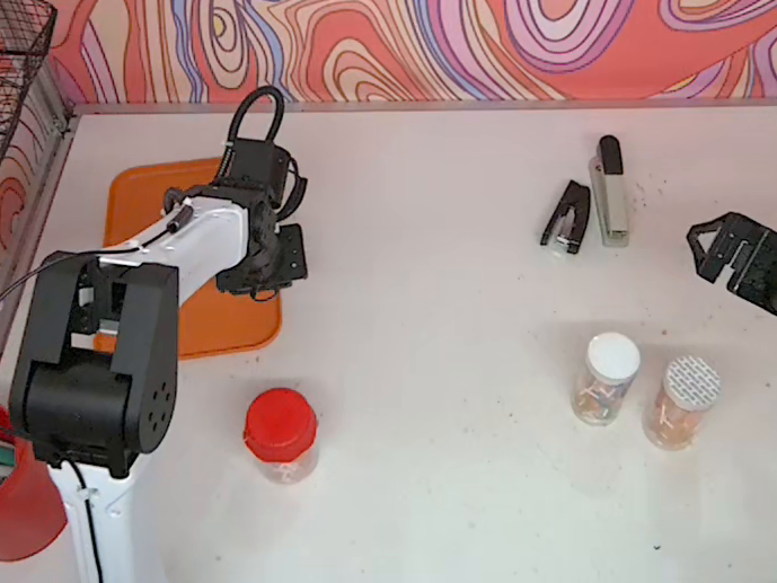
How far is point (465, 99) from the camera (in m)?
1.262
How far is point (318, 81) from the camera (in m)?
1.235
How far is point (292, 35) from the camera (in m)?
1.173
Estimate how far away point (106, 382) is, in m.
0.537
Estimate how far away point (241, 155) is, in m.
0.841
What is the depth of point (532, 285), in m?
1.065
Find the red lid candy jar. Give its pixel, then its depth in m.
(279, 423), 0.821 m
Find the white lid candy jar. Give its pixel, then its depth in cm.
(615, 358), 84.3 cm
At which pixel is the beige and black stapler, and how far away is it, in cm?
(608, 168), 109.1 cm
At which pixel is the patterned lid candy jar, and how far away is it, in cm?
(691, 385), 82.1 cm
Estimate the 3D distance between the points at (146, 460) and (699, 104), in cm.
98.4
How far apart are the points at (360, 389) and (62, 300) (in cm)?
51.6
